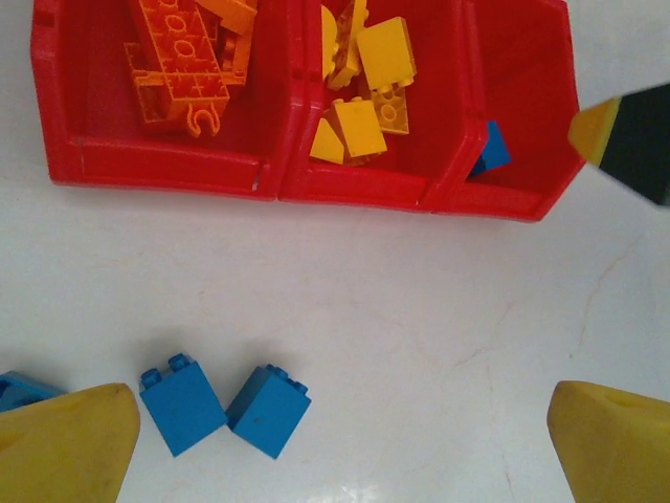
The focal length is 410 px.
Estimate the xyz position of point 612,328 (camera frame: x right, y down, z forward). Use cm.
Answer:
(29.6, 8.3, 43.4)

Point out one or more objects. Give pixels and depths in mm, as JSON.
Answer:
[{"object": "orange bricks", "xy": [183, 52], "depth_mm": 221}, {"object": "white table", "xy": [419, 314], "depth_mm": 327}]

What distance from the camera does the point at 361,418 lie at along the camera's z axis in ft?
0.956

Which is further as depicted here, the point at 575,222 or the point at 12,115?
the point at 575,222

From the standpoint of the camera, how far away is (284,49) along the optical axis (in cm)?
22.2

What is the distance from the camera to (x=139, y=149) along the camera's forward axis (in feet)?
0.688

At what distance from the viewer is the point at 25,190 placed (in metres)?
0.223

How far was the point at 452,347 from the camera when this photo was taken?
0.337m

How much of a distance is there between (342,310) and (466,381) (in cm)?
12.8

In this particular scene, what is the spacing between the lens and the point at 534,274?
393 millimetres

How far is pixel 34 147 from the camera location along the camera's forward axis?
0.745 ft

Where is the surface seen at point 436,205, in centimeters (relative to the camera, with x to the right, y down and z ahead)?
(7.4, -3.3, 30.5)

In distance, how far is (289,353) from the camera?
27.5 cm

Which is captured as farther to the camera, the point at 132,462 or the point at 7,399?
the point at 132,462

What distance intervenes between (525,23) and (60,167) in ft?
1.213

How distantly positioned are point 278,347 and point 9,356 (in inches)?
5.70

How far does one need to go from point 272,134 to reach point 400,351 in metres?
0.184

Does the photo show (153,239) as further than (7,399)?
Yes
